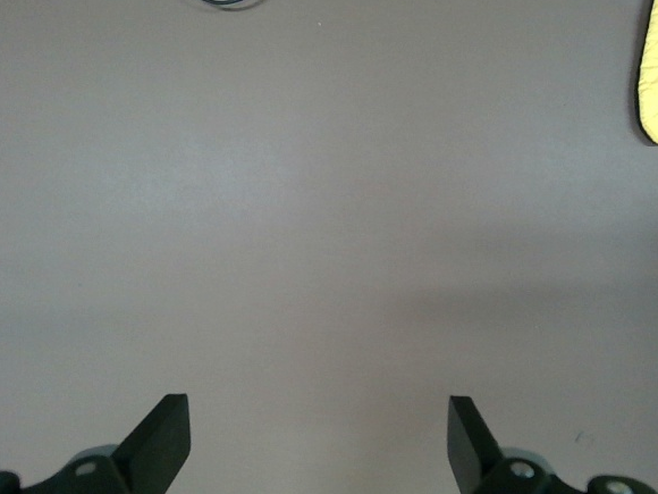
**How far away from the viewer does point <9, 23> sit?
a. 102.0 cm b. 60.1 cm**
b

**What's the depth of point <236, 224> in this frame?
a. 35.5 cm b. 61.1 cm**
b

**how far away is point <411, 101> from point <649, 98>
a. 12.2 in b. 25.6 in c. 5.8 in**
a

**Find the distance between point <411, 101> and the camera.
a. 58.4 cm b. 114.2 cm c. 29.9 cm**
a

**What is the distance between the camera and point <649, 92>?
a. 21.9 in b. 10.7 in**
a

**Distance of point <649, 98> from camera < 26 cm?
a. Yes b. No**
b

